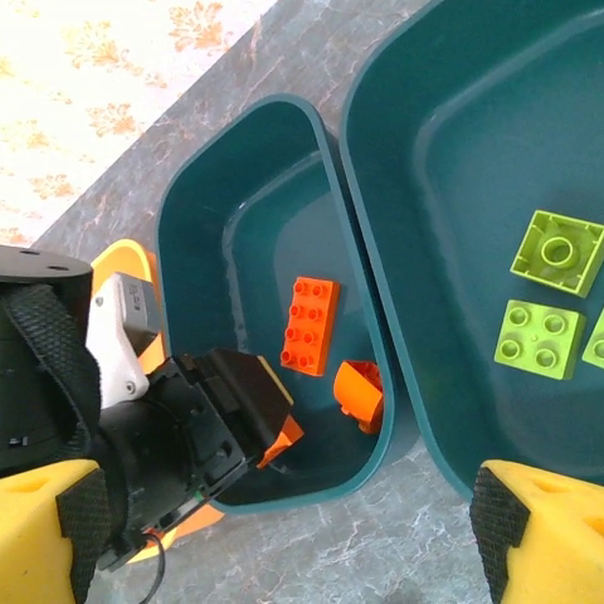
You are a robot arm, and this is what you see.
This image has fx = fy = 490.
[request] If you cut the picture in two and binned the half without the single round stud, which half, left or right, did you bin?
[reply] left
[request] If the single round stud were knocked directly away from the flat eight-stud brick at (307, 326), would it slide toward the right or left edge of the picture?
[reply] right
